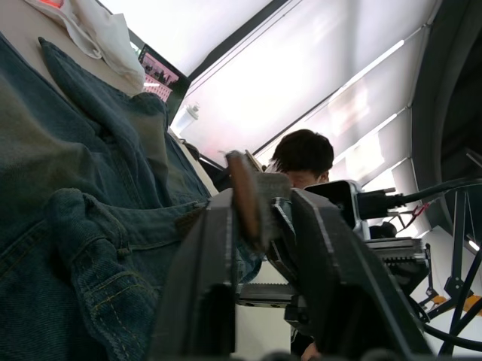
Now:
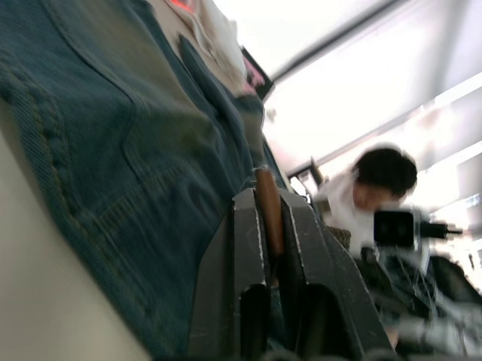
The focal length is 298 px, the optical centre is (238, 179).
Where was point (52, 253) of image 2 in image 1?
out of view
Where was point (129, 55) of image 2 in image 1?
out of view
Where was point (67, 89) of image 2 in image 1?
out of view
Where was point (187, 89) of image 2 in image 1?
[35, 104]
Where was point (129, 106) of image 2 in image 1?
out of view
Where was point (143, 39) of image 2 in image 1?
out of view
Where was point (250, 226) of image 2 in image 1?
on the gripper
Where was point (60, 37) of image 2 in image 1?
out of view
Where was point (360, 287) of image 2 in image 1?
on the gripper
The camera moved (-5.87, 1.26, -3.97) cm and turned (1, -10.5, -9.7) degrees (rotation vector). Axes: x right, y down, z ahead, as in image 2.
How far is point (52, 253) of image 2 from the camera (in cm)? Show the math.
In image 1: out of view, so can't triangulate
Depth by eye ≈ 11.1 cm
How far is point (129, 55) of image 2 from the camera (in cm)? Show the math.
In image 1: out of view, so can't triangulate
Depth by eye ≈ 24.3 cm
